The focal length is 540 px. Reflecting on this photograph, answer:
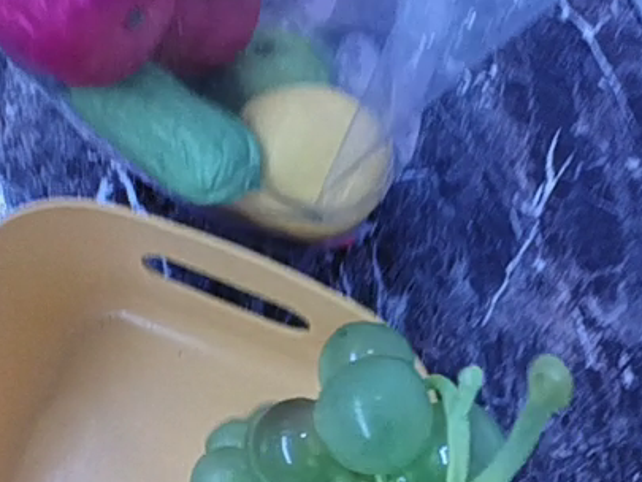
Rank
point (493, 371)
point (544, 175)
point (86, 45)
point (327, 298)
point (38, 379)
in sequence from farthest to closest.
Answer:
point (544, 175) → point (493, 371) → point (38, 379) → point (327, 298) → point (86, 45)

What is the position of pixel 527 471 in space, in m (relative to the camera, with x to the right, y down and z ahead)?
(0.132, 0.147, 0.309)

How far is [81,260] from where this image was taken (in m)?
0.239

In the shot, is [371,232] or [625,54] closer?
[371,232]

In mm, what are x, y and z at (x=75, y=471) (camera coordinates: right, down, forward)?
(-141, 126, 266)

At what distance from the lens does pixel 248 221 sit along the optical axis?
0.241m

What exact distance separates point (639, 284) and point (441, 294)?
0.554 ft

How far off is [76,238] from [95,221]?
0.065 feet

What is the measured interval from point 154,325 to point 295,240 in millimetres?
106

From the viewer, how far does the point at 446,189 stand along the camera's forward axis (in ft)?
1.172

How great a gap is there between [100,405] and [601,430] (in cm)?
32.5

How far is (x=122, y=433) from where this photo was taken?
27.7 cm

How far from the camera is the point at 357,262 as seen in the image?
1.090 ft

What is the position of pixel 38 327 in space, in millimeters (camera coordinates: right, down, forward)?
(-155, 44, 268)

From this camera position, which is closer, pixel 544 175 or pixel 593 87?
pixel 544 175

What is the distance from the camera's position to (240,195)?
219 millimetres

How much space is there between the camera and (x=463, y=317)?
333 mm

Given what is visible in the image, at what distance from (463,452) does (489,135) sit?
31.9 centimetres

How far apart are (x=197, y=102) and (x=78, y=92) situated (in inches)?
1.94

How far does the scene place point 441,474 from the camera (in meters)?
0.095

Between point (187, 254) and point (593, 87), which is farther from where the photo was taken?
point (593, 87)

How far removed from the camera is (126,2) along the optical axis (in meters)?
0.179

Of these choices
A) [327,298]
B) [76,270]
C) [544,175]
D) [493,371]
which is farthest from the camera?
[544,175]
